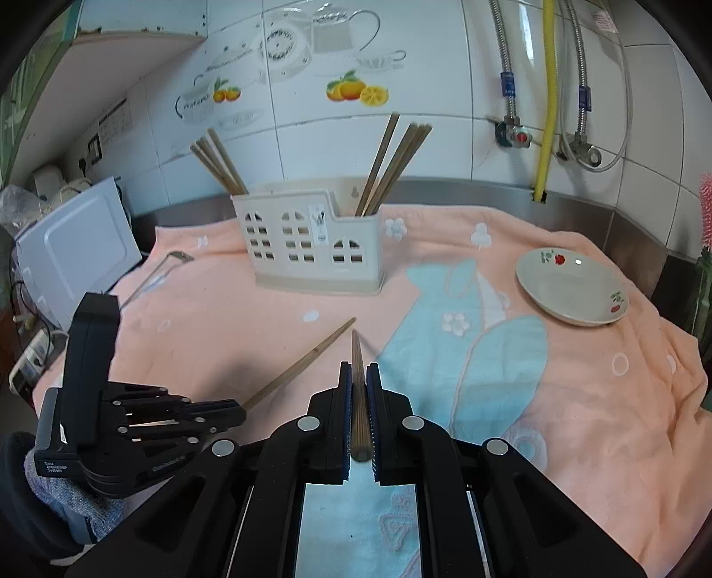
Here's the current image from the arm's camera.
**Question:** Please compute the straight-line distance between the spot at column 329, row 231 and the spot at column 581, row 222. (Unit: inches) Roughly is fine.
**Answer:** 17

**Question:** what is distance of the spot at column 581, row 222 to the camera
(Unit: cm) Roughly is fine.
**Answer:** 35

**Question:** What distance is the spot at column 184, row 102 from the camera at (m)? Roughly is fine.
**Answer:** 0.36

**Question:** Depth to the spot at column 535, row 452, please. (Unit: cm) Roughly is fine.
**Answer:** 16

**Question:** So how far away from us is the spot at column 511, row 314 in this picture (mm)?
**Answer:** 302

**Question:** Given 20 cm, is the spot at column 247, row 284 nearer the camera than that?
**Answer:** Nope.

